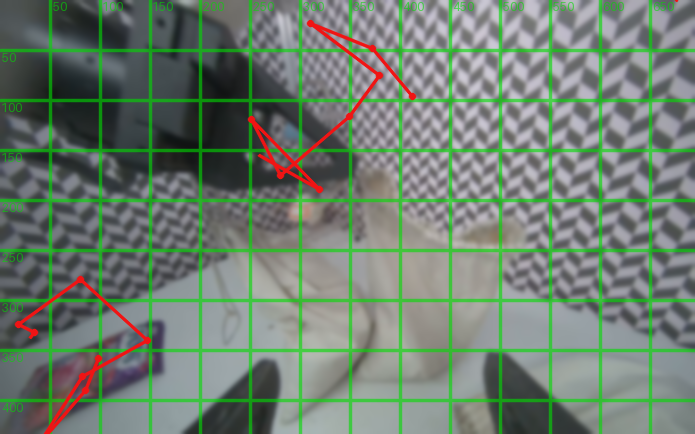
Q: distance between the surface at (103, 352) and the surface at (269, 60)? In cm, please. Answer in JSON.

{"answer_cm": 74.3}

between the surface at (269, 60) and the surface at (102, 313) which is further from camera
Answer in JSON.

{"answer": "surface at (269, 60)"}

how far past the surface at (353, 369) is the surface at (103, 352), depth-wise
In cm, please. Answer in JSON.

{"answer_cm": 5.9}

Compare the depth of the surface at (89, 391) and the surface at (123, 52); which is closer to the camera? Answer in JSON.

{"answer": "surface at (123, 52)"}

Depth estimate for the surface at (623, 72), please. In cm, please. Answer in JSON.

{"answer_cm": 33.8}

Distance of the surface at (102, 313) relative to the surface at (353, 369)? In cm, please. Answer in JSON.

{"answer_cm": 62.2}

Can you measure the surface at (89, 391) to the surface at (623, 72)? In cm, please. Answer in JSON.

{"answer_cm": 88.3}

